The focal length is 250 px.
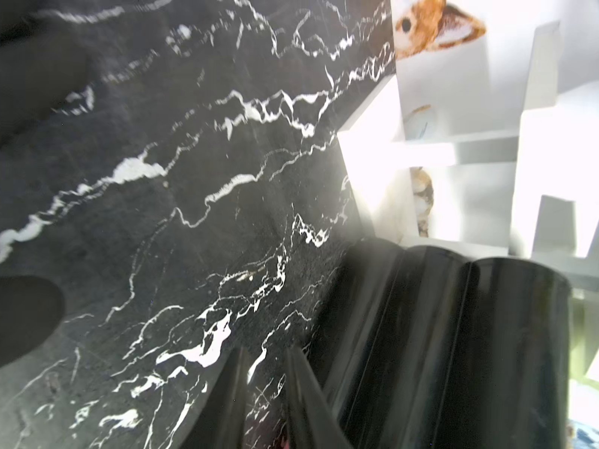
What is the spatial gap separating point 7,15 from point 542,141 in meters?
0.31

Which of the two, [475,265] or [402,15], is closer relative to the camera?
[475,265]

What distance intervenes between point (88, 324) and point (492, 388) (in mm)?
258

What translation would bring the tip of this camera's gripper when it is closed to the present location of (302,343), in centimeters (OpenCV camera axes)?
(1.3, 7.0, 17.6)

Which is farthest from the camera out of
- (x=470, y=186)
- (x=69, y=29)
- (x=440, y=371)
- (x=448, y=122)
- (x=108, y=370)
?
(x=470, y=186)

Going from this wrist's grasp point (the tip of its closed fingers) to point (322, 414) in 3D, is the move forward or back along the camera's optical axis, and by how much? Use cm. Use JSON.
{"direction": "back", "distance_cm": 3.0}

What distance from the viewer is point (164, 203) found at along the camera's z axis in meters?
0.14

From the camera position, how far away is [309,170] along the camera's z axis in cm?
25.3

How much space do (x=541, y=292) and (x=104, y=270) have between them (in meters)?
0.31

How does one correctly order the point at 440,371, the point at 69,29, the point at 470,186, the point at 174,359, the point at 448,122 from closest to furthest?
the point at 69,29 < the point at 174,359 < the point at 440,371 < the point at 448,122 < the point at 470,186

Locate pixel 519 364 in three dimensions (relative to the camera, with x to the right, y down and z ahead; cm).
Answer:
(15.1, 9.1, 19.7)

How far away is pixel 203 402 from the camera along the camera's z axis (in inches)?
7.07

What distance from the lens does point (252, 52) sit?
0.18 m

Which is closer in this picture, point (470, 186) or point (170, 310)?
point (170, 310)

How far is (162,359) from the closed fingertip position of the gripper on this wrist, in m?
0.10

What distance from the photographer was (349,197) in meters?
0.32

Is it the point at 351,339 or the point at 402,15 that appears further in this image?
the point at 402,15

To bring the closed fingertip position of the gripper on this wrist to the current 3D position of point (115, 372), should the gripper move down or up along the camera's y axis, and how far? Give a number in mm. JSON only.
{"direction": "down", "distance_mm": 30}

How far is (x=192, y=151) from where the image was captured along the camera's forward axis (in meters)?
0.15

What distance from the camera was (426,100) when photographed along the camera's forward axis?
1.404 feet

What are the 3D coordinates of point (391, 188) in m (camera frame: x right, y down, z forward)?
(0.128, -0.049, 0.380)

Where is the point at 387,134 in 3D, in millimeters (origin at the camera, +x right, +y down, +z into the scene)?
(116, -115, 355)

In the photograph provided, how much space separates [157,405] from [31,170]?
14.5 cm

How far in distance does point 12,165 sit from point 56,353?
84 mm

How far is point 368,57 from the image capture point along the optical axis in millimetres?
328

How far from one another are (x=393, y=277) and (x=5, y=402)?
0.927 ft

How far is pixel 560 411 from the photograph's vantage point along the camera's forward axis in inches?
7.35
